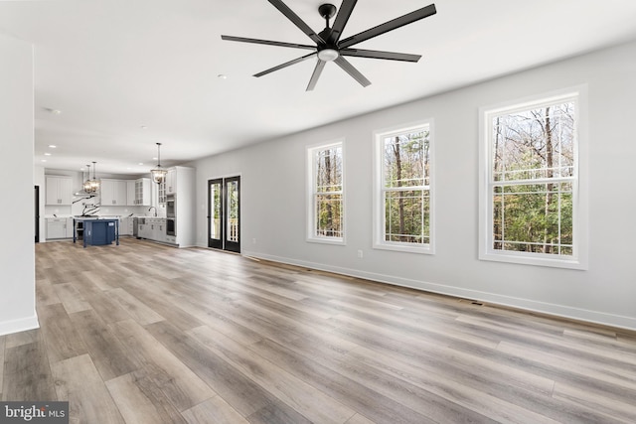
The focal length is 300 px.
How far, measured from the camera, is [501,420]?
1584 mm

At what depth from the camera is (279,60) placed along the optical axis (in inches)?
126

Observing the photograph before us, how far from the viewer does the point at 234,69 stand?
11.1 ft

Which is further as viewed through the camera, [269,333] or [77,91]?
[77,91]

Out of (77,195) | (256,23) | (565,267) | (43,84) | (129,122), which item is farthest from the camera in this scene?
(77,195)

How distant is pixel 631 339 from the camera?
8.57ft

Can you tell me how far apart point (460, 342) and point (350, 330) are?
0.94m

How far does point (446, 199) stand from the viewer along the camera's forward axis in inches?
158

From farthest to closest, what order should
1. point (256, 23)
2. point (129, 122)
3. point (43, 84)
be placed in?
1. point (129, 122)
2. point (43, 84)
3. point (256, 23)

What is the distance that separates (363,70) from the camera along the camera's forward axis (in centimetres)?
344

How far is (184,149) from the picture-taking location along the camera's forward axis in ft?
25.2

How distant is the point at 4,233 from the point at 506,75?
5.41 m

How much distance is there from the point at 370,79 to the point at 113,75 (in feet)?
9.96

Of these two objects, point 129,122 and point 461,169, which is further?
point 129,122

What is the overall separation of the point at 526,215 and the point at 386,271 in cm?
199

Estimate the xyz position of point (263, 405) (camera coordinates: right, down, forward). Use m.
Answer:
(-0.31, 1.09, 1.69)

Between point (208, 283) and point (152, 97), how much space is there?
9.10 feet

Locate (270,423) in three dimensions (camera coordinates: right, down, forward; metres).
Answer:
(-0.24, 1.09, 1.54)

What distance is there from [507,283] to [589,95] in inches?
84.4

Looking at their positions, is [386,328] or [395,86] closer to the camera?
[386,328]

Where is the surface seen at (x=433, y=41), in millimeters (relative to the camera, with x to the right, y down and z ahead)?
(1094, -1615, 2818)

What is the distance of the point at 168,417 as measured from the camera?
1.57 m

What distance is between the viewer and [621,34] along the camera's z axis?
271 centimetres
